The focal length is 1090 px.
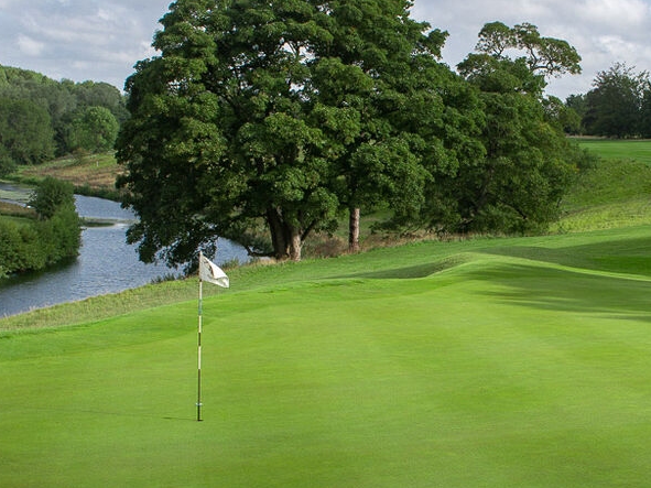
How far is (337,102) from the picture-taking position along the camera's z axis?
131 feet

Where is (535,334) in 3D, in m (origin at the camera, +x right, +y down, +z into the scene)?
(2.84, 1.21, 14.40)

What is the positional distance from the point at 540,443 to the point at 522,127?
40782 mm

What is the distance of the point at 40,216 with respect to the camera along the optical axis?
8026 centimetres

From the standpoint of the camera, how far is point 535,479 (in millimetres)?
7543

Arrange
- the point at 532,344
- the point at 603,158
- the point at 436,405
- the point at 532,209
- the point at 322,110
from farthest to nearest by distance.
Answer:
the point at 603,158 > the point at 532,209 > the point at 322,110 > the point at 532,344 > the point at 436,405

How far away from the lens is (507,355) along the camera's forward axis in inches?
503

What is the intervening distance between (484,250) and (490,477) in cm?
2633

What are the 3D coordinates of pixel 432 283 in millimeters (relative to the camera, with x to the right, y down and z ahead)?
(2194, 793, 21843)

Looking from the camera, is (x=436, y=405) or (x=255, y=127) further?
(x=255, y=127)

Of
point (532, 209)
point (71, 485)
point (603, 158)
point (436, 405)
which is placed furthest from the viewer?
point (603, 158)

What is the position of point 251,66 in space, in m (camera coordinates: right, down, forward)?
(-2.64, -6.63, 41.00)

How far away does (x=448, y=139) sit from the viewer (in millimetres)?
43614

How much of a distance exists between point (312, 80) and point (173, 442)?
1251 inches

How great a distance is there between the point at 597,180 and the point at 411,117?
31976 millimetres

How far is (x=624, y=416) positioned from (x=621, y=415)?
0.14 feet

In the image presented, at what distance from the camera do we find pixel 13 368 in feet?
43.8

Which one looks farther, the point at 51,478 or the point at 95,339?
the point at 95,339

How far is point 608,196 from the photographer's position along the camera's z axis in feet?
217

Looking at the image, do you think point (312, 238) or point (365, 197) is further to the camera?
point (312, 238)

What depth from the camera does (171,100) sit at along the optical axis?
38.2 m

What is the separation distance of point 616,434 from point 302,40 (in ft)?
107

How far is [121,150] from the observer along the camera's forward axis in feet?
141
